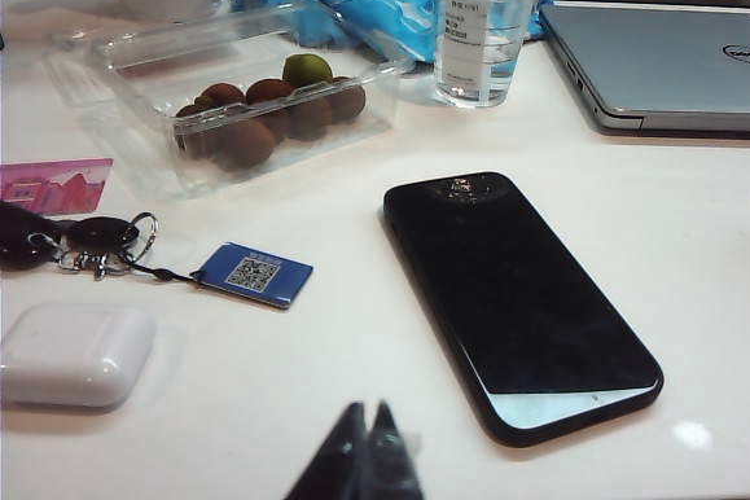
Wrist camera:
- how far is the black phone near column 518, row 299 in front of gripper along the direction its pointing
(Unit: millimetres) No need to be exact. Digits only.
= 155
- Relative to the gripper, how far over to the left or right is the black phone near column 518, row 299, in millimetres? No need to be exact. Digits only. Count right as positive.
= +52
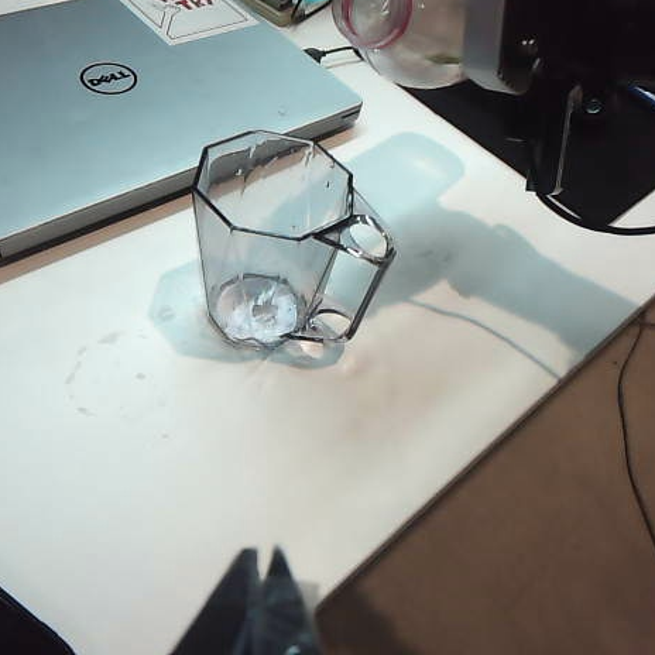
- how far is the closed Dell laptop near column 72, row 117 in front of gripper along the direction its pointing
(Unit: millimetres) No need to be exact. Digits only.
= 387
- Relative to the gripper, how far over to the left or right is the closed Dell laptop near column 72, row 117, in millimetres? No need to be exact. Digits only. Positive means right.
= -167
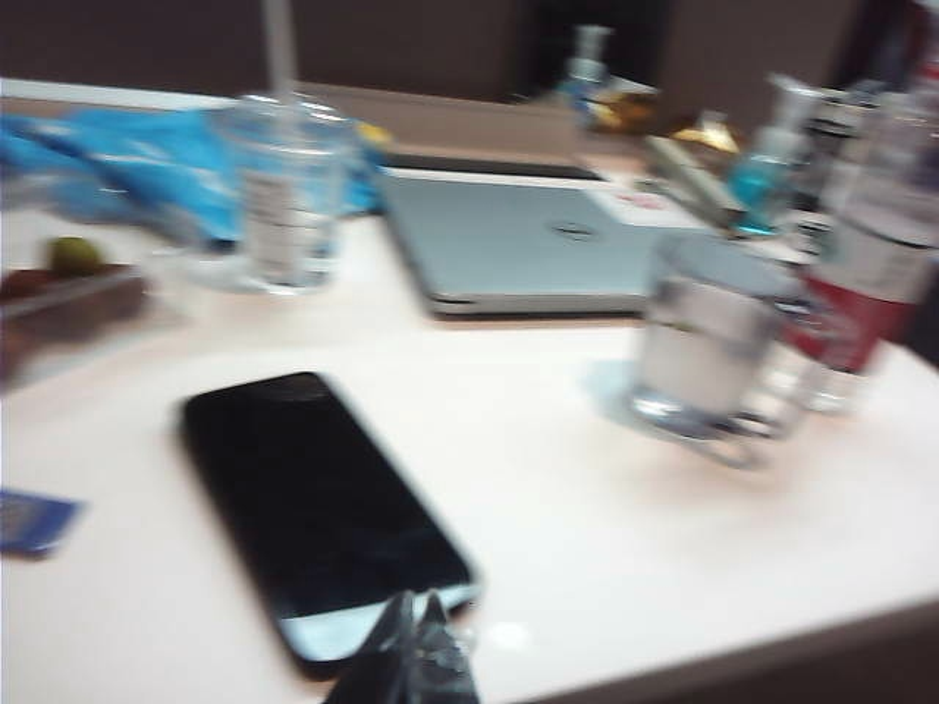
- how far is the bottle near column 704, row 354 in front of gripper along the direction its pointing
(Unit: millimetres) No need to be exact. Digits only.
= 259
- Relative to the gripper, how far over to the left or right is the bottle near column 704, row 354, in millimetres? No need to be exact. Digits only. Count right as positive.
= +130
